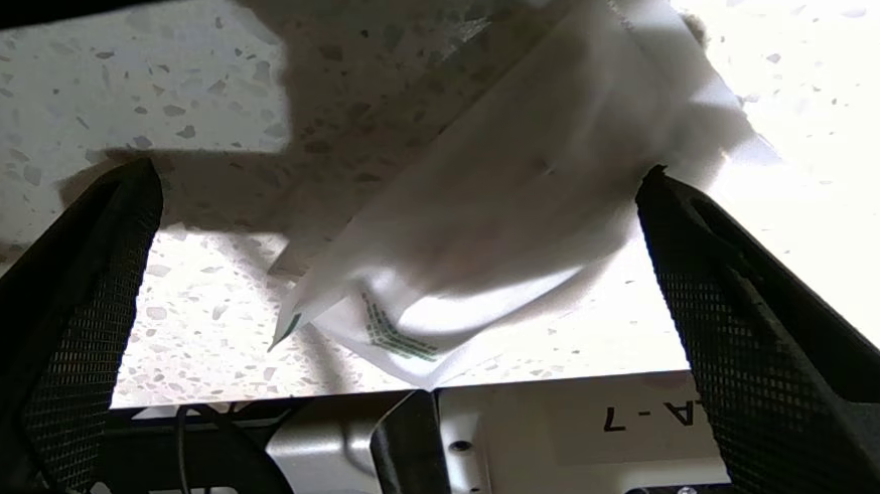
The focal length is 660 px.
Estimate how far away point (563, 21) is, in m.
0.104
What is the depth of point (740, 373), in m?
0.091
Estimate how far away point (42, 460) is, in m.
0.075
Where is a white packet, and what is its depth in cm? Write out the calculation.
Location: (492, 228)
Edges: (326, 336), (701, 52)
Size in pixels = √((701 - 326)² + (336 - 52)²) = 470 px
Real size ≈ 9.9 cm
Depth = focal length · real size / size in pixels = 660 · 9.9 / 470 = 13.9 cm
